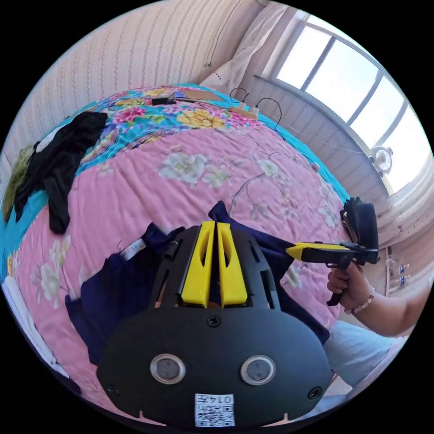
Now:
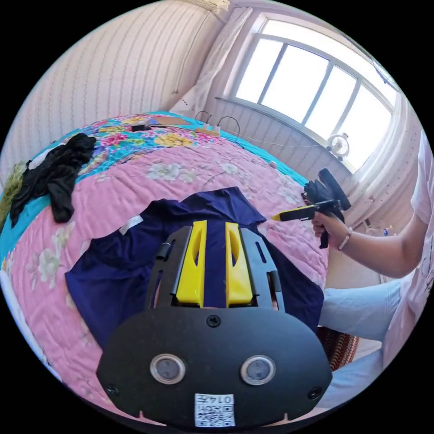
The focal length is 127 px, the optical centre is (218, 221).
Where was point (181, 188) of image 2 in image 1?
[204, 197]
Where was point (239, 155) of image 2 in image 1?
[280, 148]
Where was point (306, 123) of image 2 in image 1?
[352, 124]
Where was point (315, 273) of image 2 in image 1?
[330, 317]
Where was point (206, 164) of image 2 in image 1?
[241, 159]
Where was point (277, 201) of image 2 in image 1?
[317, 224]
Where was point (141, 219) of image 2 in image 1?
[145, 245]
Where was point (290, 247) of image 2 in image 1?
[317, 291]
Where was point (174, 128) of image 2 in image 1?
[204, 103]
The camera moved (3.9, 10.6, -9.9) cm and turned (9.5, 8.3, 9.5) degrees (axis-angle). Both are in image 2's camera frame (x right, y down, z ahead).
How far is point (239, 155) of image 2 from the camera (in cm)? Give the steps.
Match in image 1: (280, 148)
Lens distortion: too large to triangulate
Depth ≈ 71.0 cm
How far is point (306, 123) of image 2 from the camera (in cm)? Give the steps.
Match in image 1: (352, 124)
Lens distortion: too large to triangulate
Depth ≈ 106.7 cm
